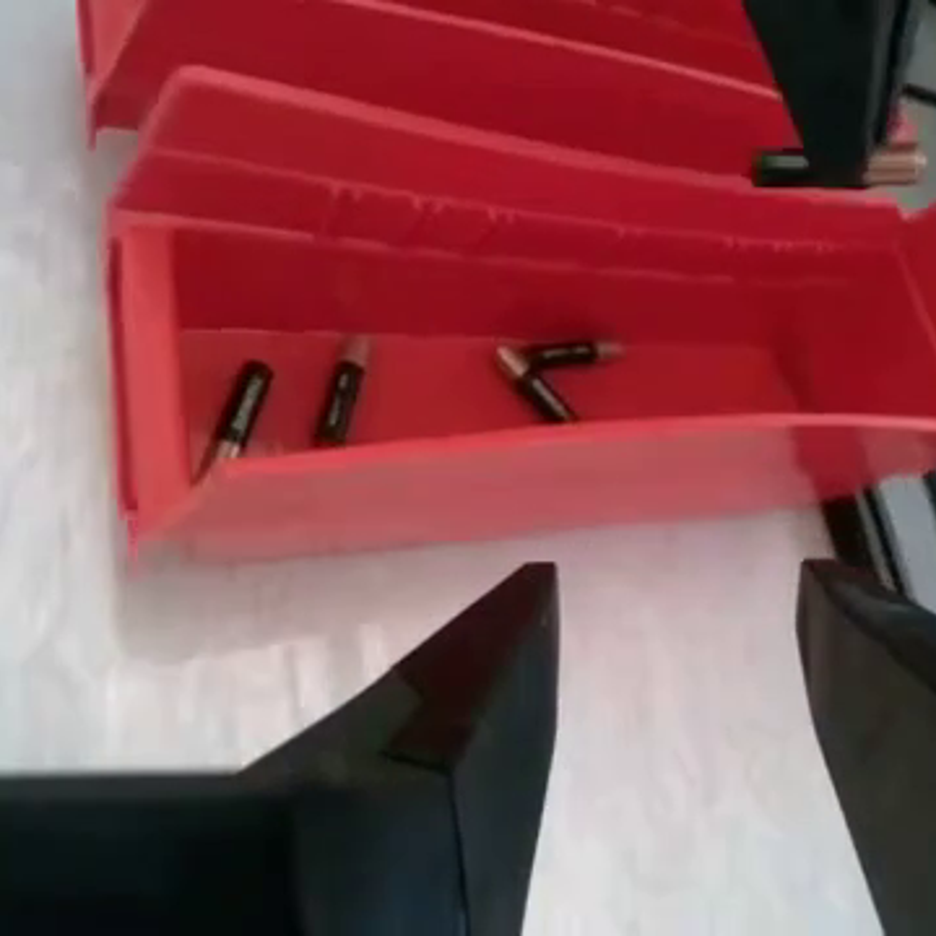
To center the gripper on the red tray near (817, 375), go left or right?
right

How far in front of the end effector tip, along its axis, is the red tray near (817, 375) in centimetres? Number only.
27.2

